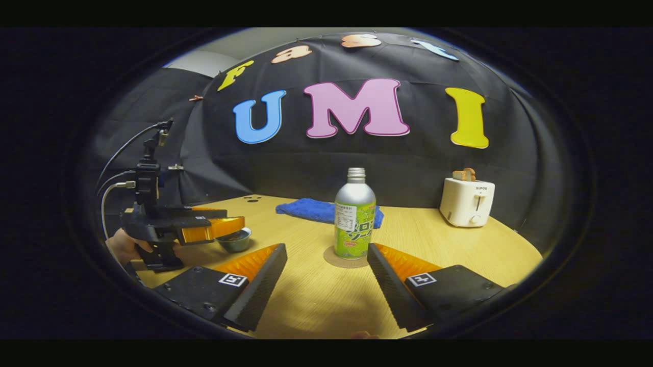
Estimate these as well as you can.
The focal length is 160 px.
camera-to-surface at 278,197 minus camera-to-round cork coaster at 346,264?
47.8 cm

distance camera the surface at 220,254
22.3 cm

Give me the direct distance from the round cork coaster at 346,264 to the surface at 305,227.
18.6 cm

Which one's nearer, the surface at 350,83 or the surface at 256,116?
the surface at 350,83

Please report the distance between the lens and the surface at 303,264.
23.2 cm

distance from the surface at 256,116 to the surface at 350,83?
43.6 cm

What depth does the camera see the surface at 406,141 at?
43.8 cm

